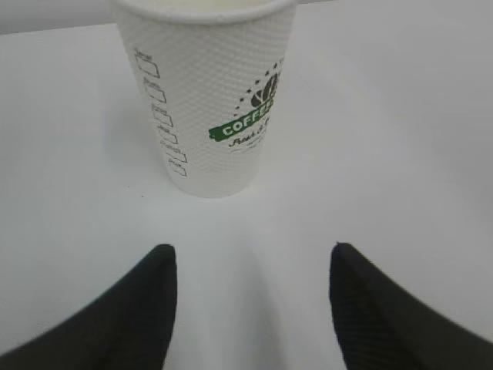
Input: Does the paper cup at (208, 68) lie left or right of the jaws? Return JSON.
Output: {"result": "left"}
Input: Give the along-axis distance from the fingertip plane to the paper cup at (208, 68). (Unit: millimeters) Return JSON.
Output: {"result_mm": 47}
